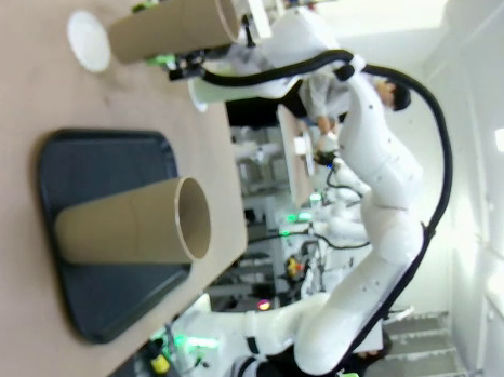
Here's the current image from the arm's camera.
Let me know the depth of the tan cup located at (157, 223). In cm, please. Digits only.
35.1
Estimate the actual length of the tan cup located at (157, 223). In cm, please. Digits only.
16.6
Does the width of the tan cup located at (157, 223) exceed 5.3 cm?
yes
